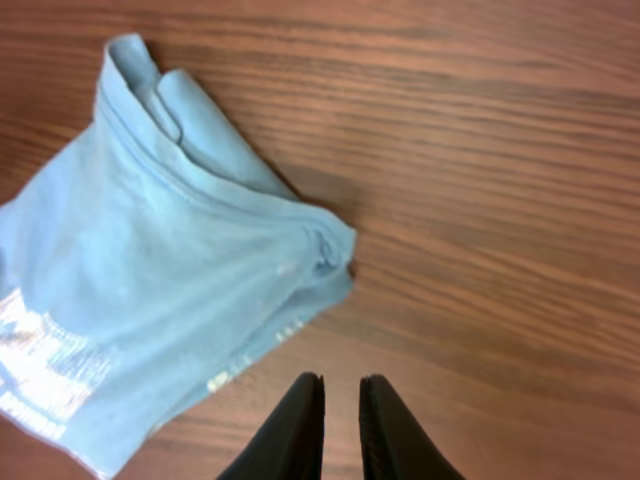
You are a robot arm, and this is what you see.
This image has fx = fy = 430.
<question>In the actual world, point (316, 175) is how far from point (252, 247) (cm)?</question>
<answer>around 6.1 centimeters</answer>
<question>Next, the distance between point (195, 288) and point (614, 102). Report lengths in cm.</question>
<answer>around 28.0 centimeters</answer>
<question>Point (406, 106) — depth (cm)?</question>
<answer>around 26.5 centimeters</answer>
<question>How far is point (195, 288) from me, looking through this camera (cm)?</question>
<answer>around 27.1 centimeters</answer>
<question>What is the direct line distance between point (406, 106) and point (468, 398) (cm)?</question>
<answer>around 20.2 centimeters</answer>
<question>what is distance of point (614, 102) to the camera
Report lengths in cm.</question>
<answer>around 25.2 centimeters</answer>
